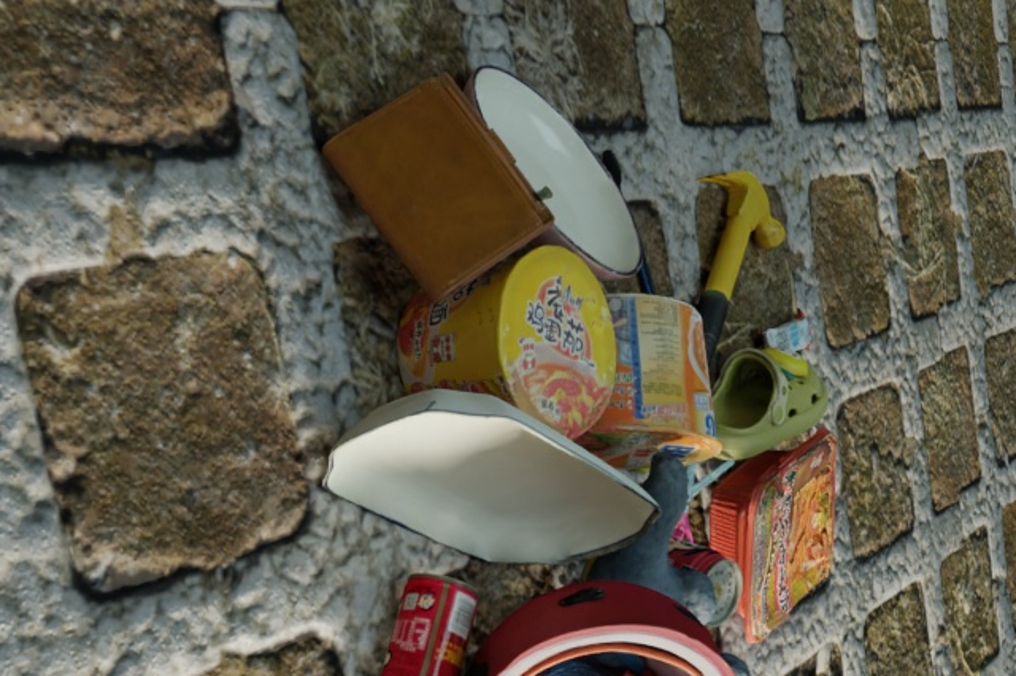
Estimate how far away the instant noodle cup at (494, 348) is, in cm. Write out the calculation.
Edges: (396, 339), (615, 339)
True size: about 15.8 cm
Size in pixels = 615 - 396 = 219 px
Focal length: about 1460 px
Depth = focal length * true size / size in pixels = 1460 * 15.8 / 219 = 105.3 cm
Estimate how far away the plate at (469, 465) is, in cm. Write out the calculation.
Edges: (360, 418), (628, 542)
True size: about 20.4 cm
Size in pixels = sqrt((628 - 360)^2 + (542 - 418)^2) = 295 px
Depth = focal length * true size / size in pixels = 1460 * 20.4 / 295 = 101.0 cm
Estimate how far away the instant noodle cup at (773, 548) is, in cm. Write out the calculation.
Edges: (763, 453), (763, 639)
True size: about 17.7 cm
Size in pixels = 639 - 453 = 186 px
Depth = focal length * true size / size in pixels = 1460 * 17.7 / 186 = 138.9 cm
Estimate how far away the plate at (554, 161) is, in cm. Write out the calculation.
Edges: (498, 68), (628, 277)
True size: about 18.7 cm
Size in pixels = sqrt((628 - 498)^2 + (277 - 68)^2) = 246 px
Depth = focal length * true size / size in pixels = 1460 * 18.7 / 246 = 111.0 cm
